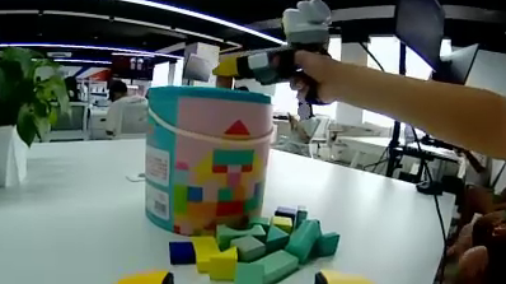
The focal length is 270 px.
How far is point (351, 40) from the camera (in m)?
4.632
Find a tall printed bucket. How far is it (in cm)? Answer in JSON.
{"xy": [207, 161], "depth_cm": 33.9}
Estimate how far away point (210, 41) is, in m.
5.946
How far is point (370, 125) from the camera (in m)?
4.478
